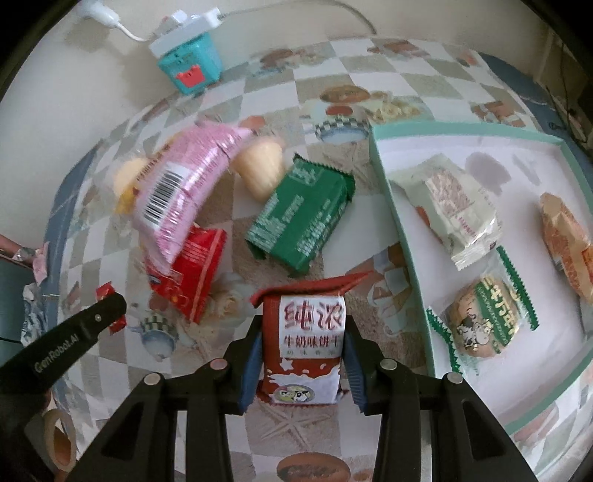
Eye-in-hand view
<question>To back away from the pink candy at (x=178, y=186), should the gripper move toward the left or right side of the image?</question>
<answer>right</answer>
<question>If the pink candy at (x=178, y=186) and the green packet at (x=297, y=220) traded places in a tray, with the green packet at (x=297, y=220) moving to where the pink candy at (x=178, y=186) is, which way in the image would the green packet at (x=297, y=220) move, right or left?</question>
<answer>left</answer>
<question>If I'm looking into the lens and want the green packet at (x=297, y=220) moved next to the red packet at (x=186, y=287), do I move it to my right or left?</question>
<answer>right</answer>
